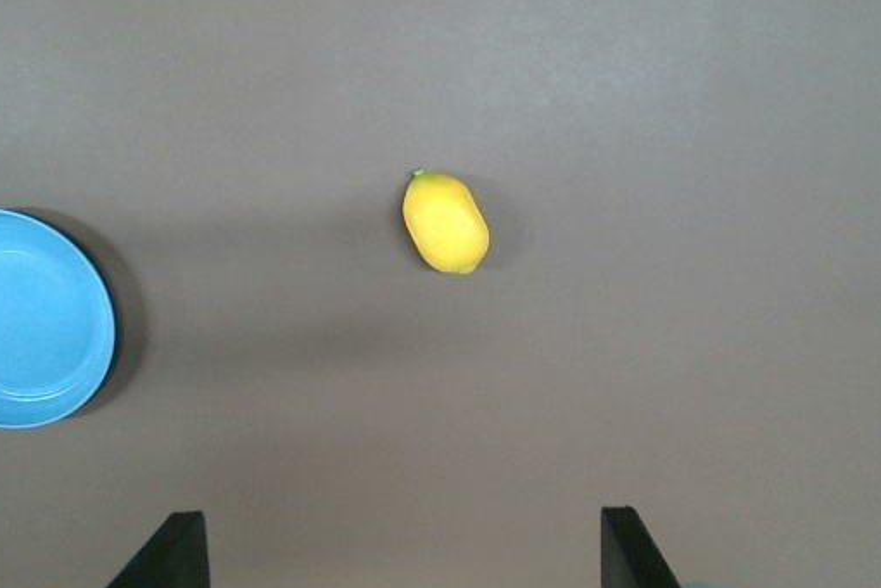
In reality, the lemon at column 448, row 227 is 5.7 cm wide.
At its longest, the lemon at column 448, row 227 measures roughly 9.4 cm.
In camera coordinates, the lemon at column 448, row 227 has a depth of 53.0 cm.
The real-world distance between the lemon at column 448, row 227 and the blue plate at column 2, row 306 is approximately 40.3 cm.
